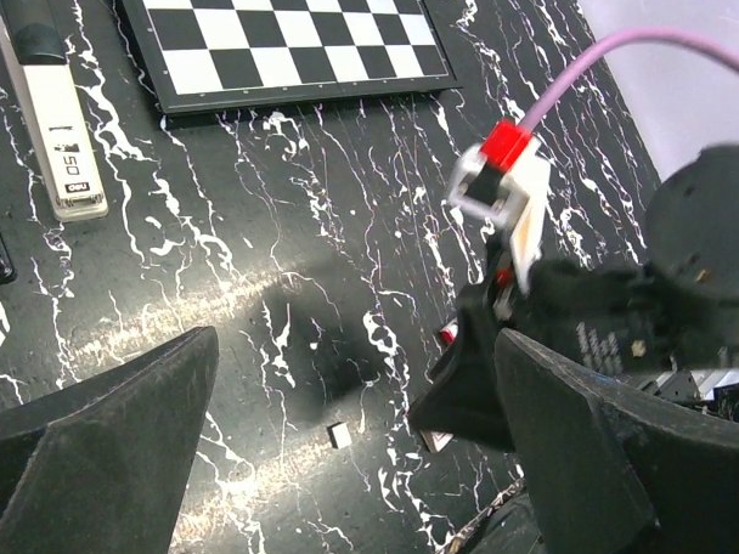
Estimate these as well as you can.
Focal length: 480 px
Prompt: Relative to the hand, does the checkerboard seen at (220,47) fall on the left or right?
Response: left

Prompt: what depth is the checkerboard seen at (220,47) at
Response: 37.7 cm

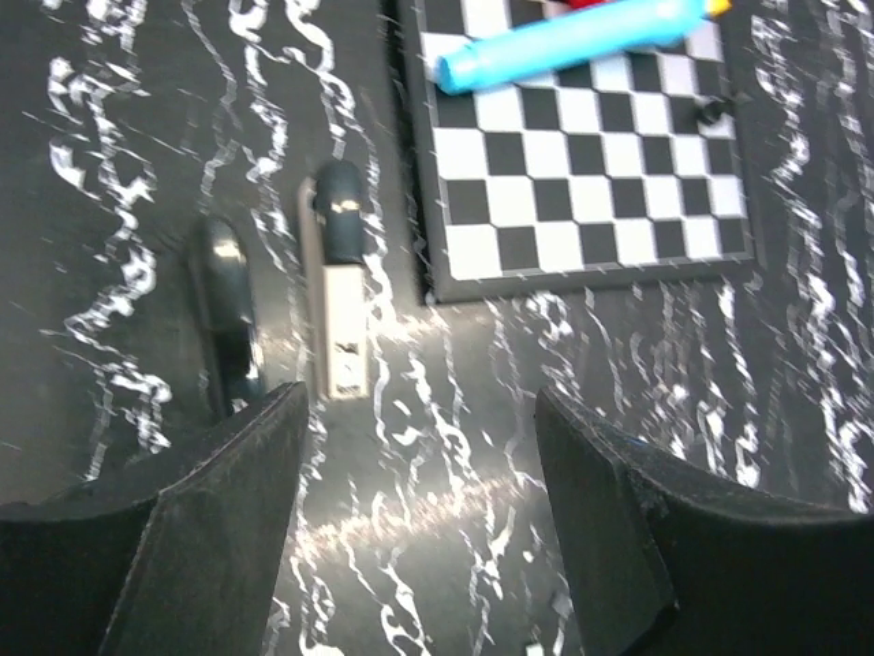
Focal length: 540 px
Prompt: Relative to the hand, does the checkerboard seen at (581,176) fall on the left or right?
Response: right

Prompt: what depth is the checkerboard seen at (581,176) at
Response: 41.6 cm

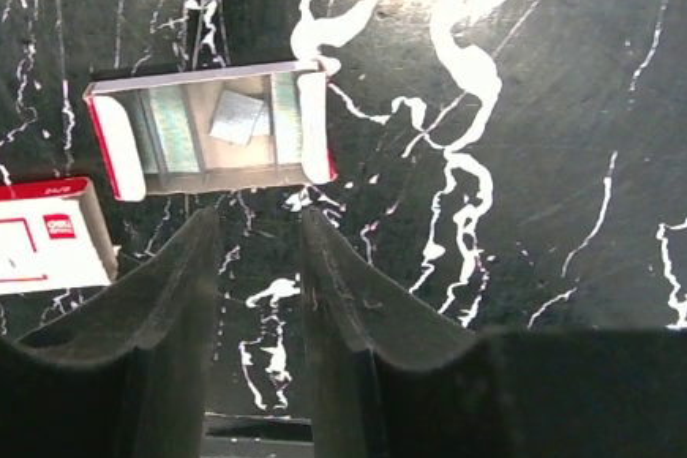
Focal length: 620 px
Prompt: Relative to the hand, does the white-and-red box seen at (30,237) fall on the left or right?
Response: left

Prompt: what depth is the white-and-red box seen at (30,237) at
Response: 20.4 cm

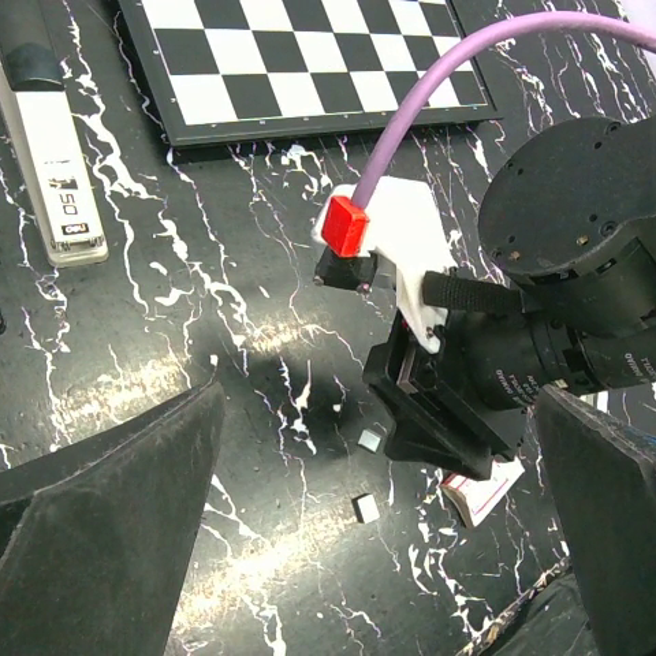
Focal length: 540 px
Prompt: Relative to the hand, does the checkerboard seen at (237,69) fall on the left or right?
Response: left

Prompt: what depth is the checkerboard seen at (237,69) at
Response: 37.9 cm

